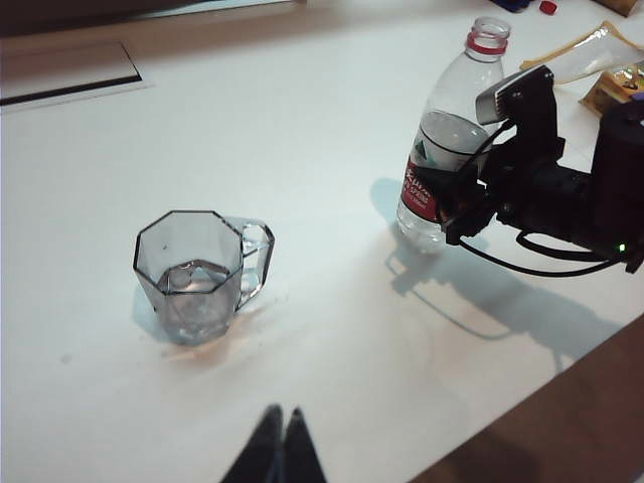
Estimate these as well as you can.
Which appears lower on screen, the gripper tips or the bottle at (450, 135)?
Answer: The gripper tips
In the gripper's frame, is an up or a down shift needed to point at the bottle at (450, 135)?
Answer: down
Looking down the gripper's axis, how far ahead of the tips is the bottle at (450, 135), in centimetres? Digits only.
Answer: 32.4
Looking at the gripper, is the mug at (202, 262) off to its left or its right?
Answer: left
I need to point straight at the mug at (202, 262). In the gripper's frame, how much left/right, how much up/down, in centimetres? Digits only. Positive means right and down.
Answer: (-11.1, 13.9)
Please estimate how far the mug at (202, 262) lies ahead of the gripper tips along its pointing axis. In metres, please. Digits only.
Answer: 0.292
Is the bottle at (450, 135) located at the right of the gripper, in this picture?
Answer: Yep
